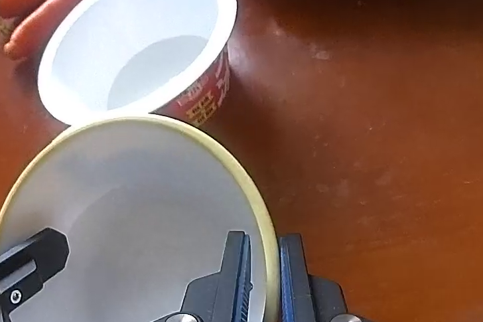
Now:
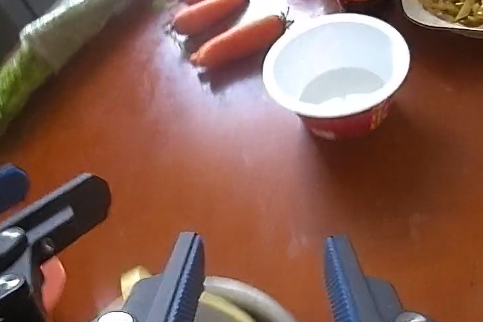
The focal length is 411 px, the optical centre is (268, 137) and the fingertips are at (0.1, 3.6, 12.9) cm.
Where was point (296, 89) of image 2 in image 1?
[103, 76]
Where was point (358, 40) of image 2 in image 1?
out of view
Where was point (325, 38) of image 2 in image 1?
out of view
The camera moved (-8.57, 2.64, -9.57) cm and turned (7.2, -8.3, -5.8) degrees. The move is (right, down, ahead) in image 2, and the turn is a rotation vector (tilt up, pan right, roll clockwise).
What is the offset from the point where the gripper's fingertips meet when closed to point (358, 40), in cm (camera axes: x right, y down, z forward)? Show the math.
Match in image 1: out of view, so can't triangulate
Estimated depth: about 33.1 cm
Right of the camera: about 7.5 cm
Down from the camera: about -8.1 cm
From the fingertips = (right, down, depth) - fingertips = (7.5, -8.1, 33.1) - (0.1, 3.6, 12.9) = (7.4, -11.7, 20.2) cm
If I closed now, would that point be between the fingertips? no
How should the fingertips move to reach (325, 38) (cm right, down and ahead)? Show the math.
Match in image 1: out of view, so can't triangulate
Estimated depth: about 33.8 cm
Right of the camera: about 4.8 cm
Down from the camera: about -8.4 cm
From the fingertips = (right, down, depth) - fingertips = (4.8, -8.4, 33.8) - (0.1, 3.6, 12.9) = (4.7, -12.0, 20.9) cm
If I closed now, would that point be between the fingertips? no
